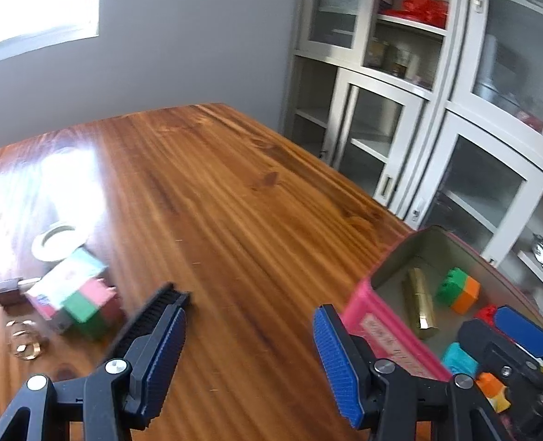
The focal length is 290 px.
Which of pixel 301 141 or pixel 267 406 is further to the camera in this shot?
pixel 301 141

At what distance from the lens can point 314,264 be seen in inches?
12.03

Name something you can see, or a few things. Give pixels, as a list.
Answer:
- tape ring (55, 243)
- black comb (155, 317)

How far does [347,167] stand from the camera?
1.387m

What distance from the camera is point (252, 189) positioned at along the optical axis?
1.336 ft

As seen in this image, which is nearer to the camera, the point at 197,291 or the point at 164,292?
the point at 164,292

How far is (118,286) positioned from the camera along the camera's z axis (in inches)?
9.35

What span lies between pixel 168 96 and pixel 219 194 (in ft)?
3.293

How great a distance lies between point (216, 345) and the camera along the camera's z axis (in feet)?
0.696

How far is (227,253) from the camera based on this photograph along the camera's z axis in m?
0.299

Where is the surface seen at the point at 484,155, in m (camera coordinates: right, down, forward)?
(0.740, -0.234, 0.768)

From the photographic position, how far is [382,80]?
98.8cm

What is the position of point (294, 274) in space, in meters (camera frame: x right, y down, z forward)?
(0.024, 0.055, 0.290)

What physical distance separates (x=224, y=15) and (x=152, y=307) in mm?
1313

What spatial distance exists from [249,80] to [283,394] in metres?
1.421

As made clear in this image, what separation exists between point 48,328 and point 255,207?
0.926ft

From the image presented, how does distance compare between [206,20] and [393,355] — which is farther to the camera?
[206,20]

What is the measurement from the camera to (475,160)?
2.674ft
